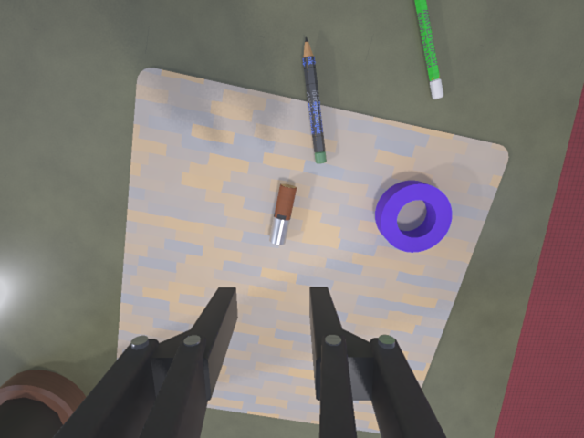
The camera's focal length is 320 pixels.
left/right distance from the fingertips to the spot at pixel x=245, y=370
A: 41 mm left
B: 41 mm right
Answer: A
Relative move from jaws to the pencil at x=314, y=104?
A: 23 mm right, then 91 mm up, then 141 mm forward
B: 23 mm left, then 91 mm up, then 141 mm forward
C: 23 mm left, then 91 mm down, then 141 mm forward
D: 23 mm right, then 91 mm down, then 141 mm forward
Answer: A
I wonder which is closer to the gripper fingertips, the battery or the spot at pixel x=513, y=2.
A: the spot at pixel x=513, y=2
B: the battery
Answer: B
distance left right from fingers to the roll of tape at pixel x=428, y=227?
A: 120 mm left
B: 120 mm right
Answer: B
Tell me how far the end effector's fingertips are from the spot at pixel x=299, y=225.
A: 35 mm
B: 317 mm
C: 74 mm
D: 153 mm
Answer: D
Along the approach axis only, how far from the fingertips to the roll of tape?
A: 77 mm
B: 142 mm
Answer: B
